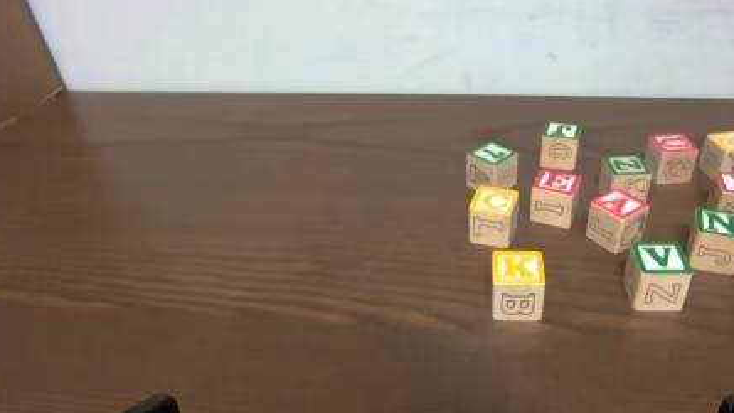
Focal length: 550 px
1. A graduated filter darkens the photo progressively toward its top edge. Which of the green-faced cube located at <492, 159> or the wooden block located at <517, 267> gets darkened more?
the green-faced cube
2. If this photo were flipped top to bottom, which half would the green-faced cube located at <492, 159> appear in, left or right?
right
